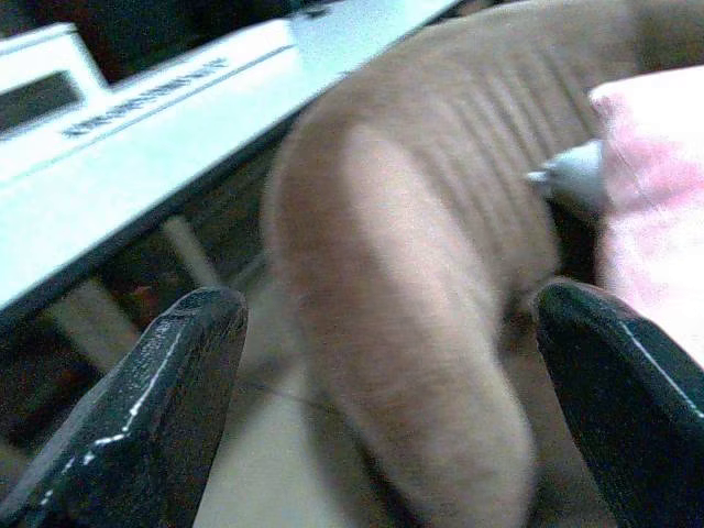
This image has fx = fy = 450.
[request] Which lies at a shorter distance from the camera: the point at (548, 139) or the point at (20, 37)?
A) the point at (20, 37)
B) the point at (548, 139)
[reply] B
[request] From where this photo was taken, how far away is the point at (383, 174)?
A) 49.7 centimeters
B) 80.5 centimeters
[reply] A
[request] Need depth of the point at (391, 250) from the camera.
A) 29.1 centimeters
B) 42.0 centimeters
[reply] B
[request] Depth-wise, the point at (586, 411) or the point at (414, 469): which comes first?
A) the point at (586, 411)
B) the point at (414, 469)
[reply] A
[request] Range to the point at (337, 339)?
A) 20.6 centimeters
B) 38.1 centimeters
[reply] B
[request] How far is the point at (20, 37) away from the point at (391, 250)?
A) 194.1 centimeters
B) 107.6 centimeters
C) 59.6 centimeters
[reply] B
